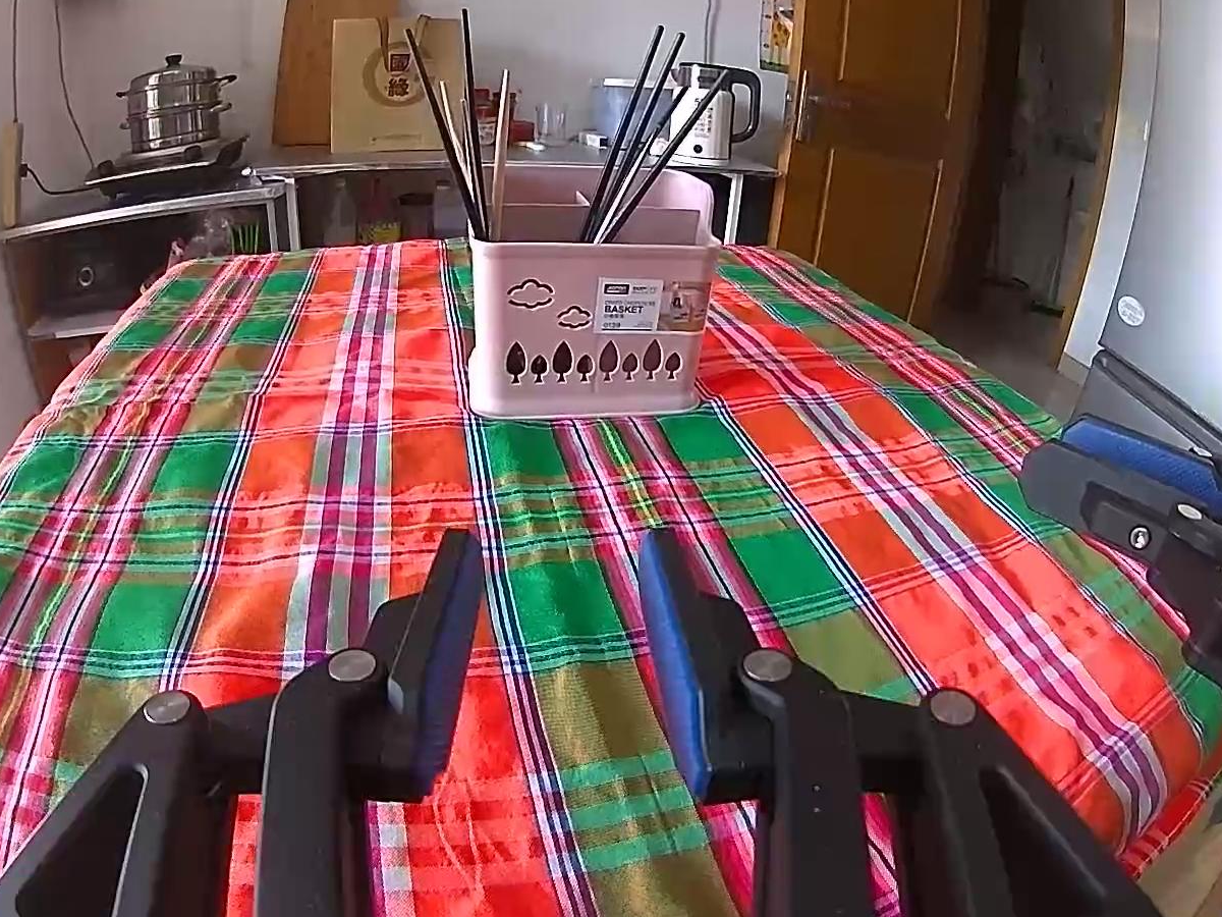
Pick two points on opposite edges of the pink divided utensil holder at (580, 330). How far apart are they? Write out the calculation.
Actual size ≈ 14.0 cm
Opposite edges: (474, 291), (711, 295)
Apparent size = √((711 − 474)² + (295 − 291)²) = 237 px
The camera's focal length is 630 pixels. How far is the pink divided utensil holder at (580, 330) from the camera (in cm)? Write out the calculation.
Depth = focal length × actual size / apparent size = 630 × 14.0 / 237 = 37.2 cm
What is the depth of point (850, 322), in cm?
56.3
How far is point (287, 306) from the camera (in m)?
0.52
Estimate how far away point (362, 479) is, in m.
0.31
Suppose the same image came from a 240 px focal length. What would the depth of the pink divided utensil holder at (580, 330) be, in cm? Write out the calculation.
Depth = focal length × actual size / apparent size = 240 × 14.0 / 237 = 14.2 cm
